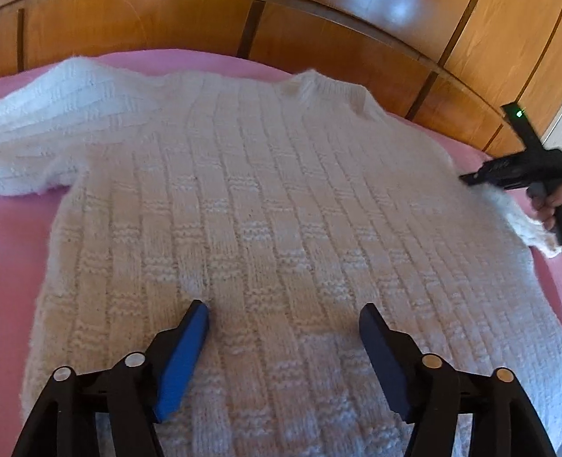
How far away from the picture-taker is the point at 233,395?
0.092 meters

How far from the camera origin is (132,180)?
5.54 inches

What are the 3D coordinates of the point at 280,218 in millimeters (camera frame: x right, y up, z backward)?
(0, 6, -158)

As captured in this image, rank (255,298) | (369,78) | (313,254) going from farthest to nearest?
(369,78) > (313,254) > (255,298)

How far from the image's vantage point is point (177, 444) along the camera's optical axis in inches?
2.74

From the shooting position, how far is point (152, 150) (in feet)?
0.533

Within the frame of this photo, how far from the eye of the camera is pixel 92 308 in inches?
3.62

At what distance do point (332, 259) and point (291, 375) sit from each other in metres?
0.070

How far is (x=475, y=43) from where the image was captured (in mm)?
379

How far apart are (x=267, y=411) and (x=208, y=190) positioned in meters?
0.121

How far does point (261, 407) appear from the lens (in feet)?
0.298

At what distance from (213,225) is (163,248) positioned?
0.096 ft

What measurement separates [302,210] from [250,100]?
0.139 meters

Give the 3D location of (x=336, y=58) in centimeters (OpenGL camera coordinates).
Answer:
(9.6, 29.7, -39.9)

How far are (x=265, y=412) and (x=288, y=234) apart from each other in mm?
94

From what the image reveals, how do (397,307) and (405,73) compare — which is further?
(405,73)

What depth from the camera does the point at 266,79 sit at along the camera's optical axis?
341mm

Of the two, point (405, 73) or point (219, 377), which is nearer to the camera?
point (219, 377)

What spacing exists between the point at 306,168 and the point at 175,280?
0.126 m

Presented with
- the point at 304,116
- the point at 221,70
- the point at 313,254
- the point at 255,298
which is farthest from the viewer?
the point at 221,70

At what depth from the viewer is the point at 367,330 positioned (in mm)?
104

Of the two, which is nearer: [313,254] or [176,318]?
[176,318]

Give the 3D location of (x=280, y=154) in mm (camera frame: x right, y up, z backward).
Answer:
(0, 56, -200)
